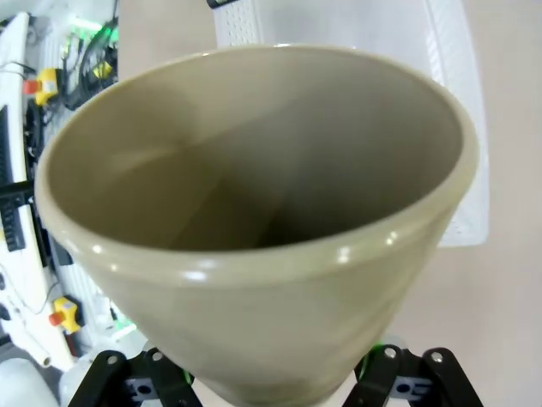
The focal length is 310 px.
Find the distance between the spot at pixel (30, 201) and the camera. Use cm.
66.1 centimeters.

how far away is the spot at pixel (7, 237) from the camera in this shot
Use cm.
70.2 centimeters.

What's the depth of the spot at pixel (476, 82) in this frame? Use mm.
254 millimeters.

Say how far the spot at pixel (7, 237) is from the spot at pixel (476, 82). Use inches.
44.5 inches.

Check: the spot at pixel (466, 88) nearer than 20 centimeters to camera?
No.

